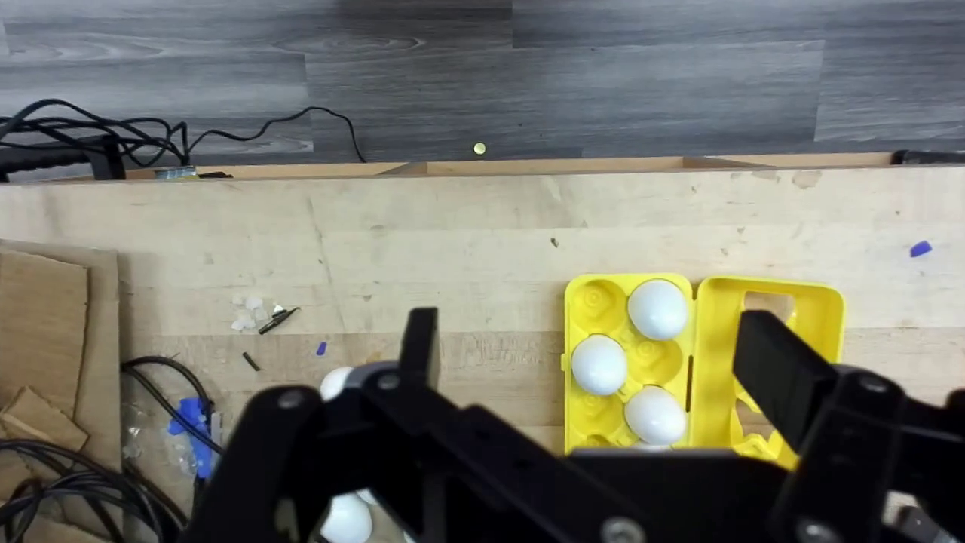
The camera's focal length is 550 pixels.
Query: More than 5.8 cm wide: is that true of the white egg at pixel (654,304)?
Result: no
